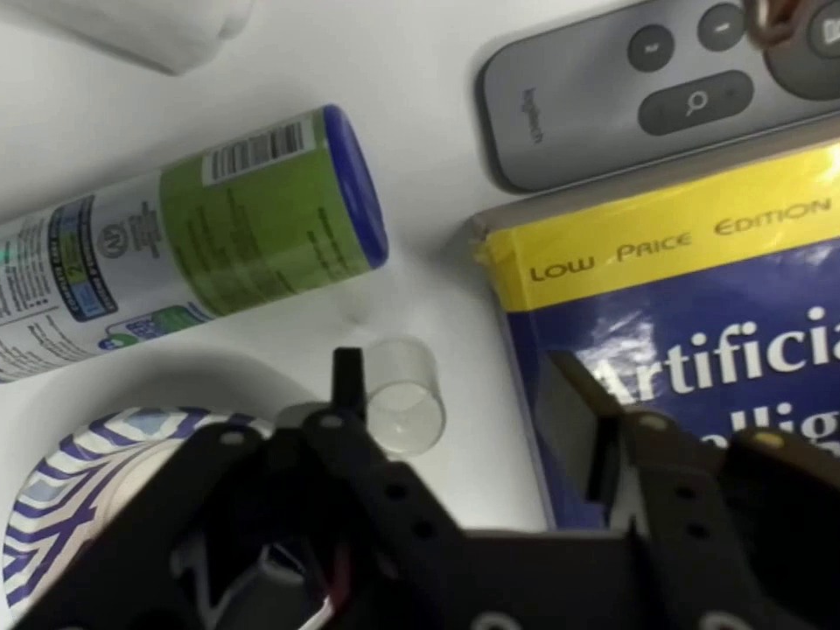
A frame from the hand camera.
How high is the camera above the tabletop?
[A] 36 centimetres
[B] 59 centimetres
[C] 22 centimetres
C
